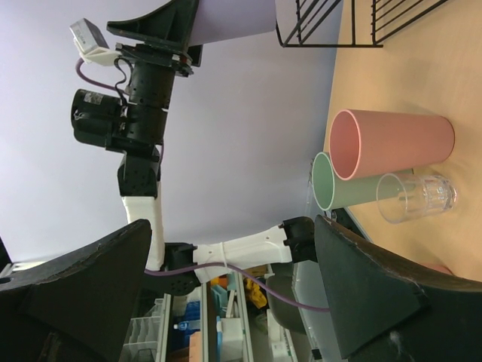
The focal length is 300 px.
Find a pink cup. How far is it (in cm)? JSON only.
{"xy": [372, 142], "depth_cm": 32.2}
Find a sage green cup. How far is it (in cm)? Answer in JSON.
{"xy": [334, 192], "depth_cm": 40.3}
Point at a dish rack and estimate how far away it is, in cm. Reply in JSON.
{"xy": [390, 15], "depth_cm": 44.7}
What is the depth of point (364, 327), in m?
0.09
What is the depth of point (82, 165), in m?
0.77
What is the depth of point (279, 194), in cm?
89.0
